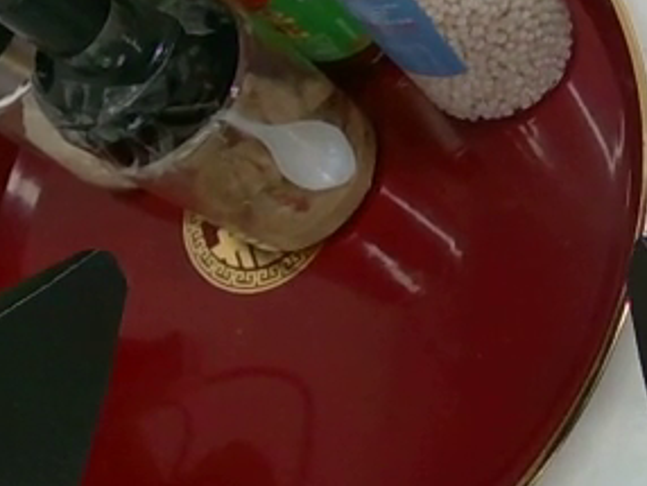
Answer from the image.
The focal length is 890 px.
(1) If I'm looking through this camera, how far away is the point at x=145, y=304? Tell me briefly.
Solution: Approximately 357 mm.
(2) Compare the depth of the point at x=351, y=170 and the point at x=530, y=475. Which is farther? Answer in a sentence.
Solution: That's the point at x=351, y=170.
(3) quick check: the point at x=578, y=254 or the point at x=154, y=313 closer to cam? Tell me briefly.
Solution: The point at x=578, y=254.
